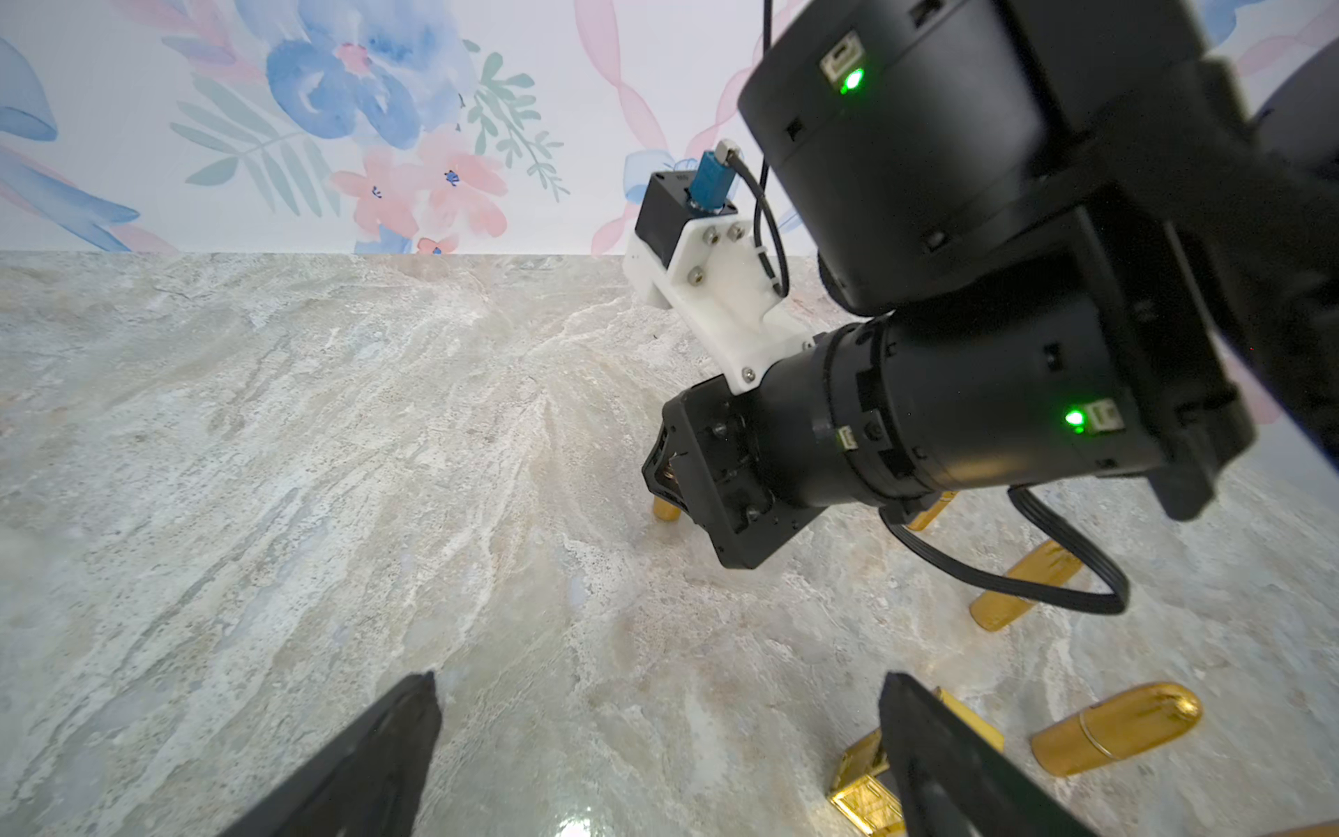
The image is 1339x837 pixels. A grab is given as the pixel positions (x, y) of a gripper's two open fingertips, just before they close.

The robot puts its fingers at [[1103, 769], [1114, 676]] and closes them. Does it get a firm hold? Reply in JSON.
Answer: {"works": true}

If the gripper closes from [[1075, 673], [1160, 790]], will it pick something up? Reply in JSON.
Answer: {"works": true}

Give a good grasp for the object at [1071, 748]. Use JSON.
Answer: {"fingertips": [[1057, 674], [1193, 791]]}

